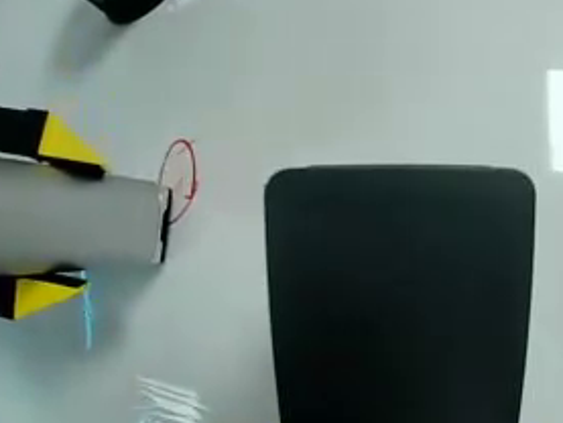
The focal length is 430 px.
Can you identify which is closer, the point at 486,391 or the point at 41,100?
the point at 486,391

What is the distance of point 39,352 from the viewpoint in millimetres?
297

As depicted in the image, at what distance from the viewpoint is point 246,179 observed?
0.797 ft

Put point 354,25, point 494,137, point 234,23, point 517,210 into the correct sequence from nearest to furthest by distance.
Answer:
point 517,210 < point 494,137 < point 354,25 < point 234,23

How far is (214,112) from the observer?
0.26m

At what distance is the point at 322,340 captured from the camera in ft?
0.26

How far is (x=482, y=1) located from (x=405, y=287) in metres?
0.21

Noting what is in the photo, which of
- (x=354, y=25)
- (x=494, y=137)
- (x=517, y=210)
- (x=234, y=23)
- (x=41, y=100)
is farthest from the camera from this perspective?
(x=41, y=100)

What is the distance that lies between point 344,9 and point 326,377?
0.22m

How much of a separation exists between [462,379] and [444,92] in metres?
0.17

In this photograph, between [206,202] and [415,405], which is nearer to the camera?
[415,405]

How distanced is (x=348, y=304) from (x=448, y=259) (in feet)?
0.07

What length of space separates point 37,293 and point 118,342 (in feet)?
0.32

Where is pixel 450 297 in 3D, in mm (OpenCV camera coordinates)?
(31, 16, 73)

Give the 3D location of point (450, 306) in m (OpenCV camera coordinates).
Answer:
(0.031, 0.017, 0.073)

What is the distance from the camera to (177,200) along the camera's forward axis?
259 millimetres

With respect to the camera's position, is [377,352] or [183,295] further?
[183,295]

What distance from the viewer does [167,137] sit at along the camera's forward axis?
0.27 m

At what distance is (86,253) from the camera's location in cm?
19.1

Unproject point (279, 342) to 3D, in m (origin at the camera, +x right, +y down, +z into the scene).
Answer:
(-0.001, 0.025, 0.082)

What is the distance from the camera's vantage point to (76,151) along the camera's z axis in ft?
0.61

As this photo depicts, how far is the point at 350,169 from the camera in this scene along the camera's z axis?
7.7 cm

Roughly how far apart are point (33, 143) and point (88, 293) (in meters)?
0.14
